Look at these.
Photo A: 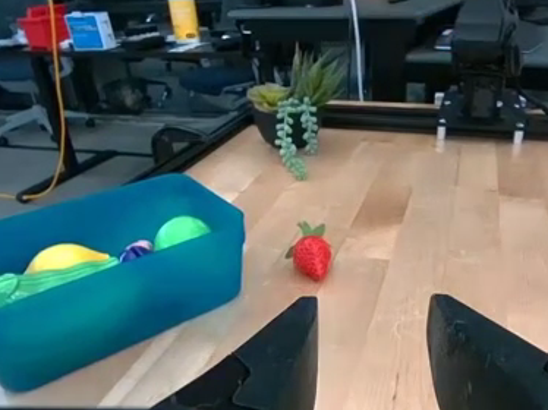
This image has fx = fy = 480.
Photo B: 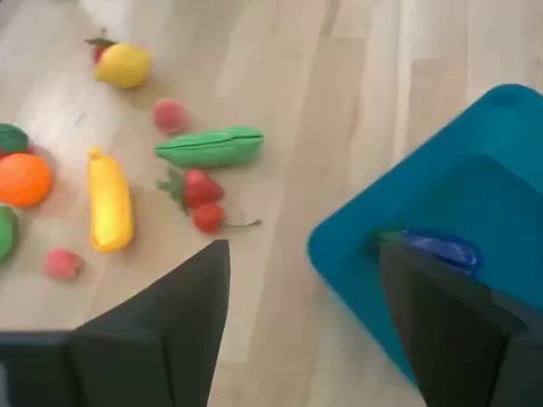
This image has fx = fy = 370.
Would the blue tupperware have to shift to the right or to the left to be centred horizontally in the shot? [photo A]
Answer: Right
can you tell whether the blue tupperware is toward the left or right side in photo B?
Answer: Right
